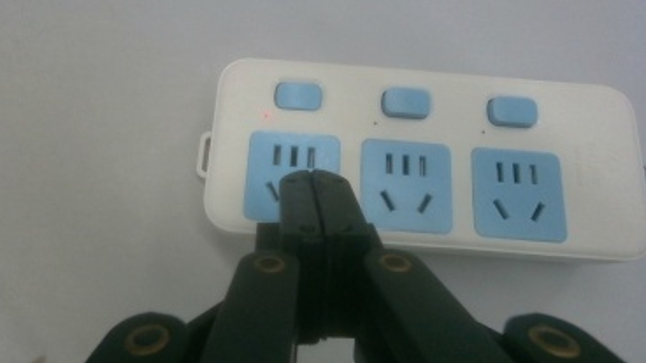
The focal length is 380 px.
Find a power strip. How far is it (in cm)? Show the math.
Position in the image: (487, 163)
Edge pixels: (420, 246), (434, 74)
Apparent span = √((434 - 420)² + (246 - 74)²) = 173 px
Physical span ≈ 6.9 cm
Depth = focal length × physical span / apparent span = 380 × 6.9 / 173 = 15.2 cm
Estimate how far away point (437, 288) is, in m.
0.064
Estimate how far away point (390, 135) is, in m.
0.147
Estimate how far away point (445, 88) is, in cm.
15.2
